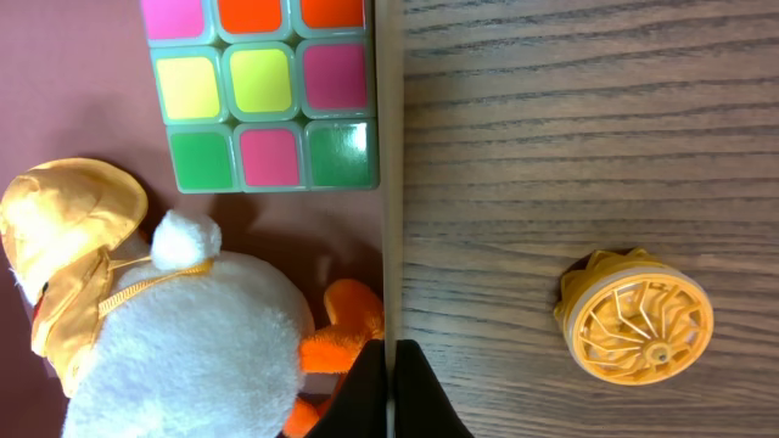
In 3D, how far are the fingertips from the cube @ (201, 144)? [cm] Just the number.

7.9

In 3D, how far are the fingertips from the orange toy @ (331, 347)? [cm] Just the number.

5.7

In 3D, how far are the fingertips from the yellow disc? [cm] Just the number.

10.4

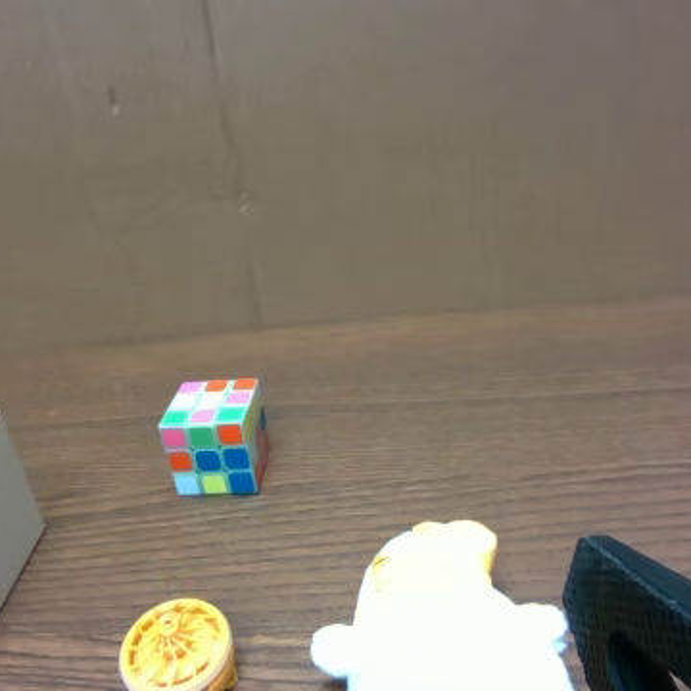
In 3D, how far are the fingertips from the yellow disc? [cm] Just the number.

21.3

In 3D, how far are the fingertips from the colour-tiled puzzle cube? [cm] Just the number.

29.4

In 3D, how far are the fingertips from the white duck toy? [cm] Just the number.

14.8

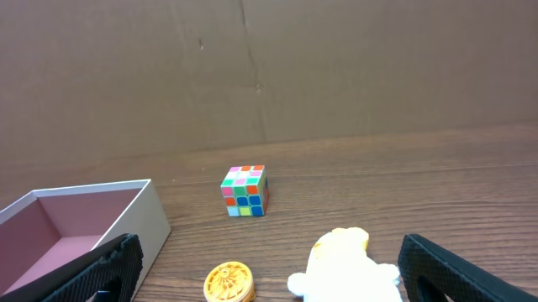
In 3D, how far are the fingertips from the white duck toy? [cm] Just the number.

14.8

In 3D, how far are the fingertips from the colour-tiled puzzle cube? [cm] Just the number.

29.4

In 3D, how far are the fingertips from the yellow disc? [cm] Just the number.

21.3

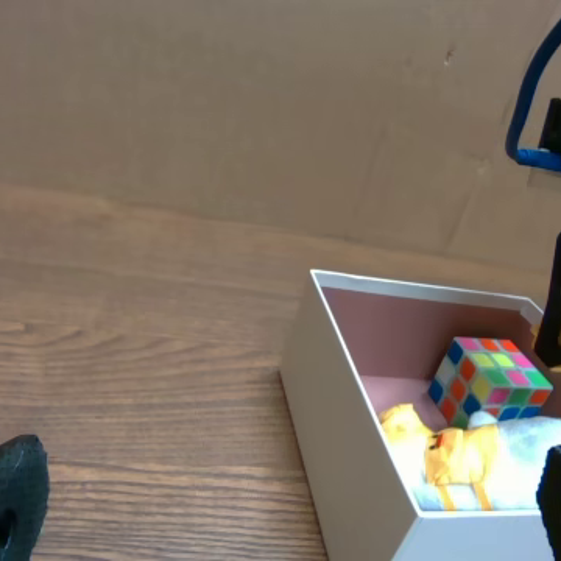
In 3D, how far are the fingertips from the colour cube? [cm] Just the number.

29.5

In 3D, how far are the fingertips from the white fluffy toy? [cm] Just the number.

21.7

